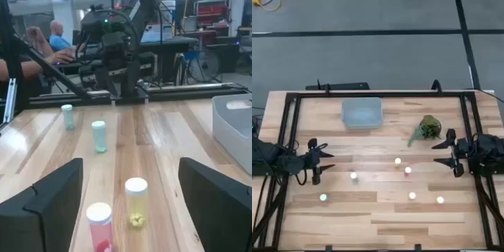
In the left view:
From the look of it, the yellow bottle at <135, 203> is 0.274 m from the camera.
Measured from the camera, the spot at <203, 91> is 0.753 m away.
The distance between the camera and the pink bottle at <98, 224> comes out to 0.226 m.
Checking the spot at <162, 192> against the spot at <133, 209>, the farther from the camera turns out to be the spot at <162, 192>.
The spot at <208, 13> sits 3.902 m from the camera.
